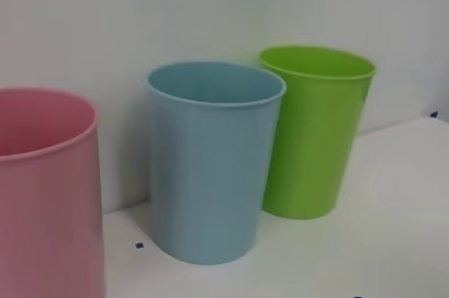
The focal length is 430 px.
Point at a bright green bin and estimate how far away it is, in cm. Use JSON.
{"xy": [314, 132], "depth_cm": 58.0}
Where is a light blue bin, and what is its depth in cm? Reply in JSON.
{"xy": [210, 163], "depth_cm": 48.4}
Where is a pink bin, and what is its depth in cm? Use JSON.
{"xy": [22, 213], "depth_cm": 36.2}
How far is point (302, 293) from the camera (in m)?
0.529
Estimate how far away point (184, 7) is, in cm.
55.0
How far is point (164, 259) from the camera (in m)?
0.575
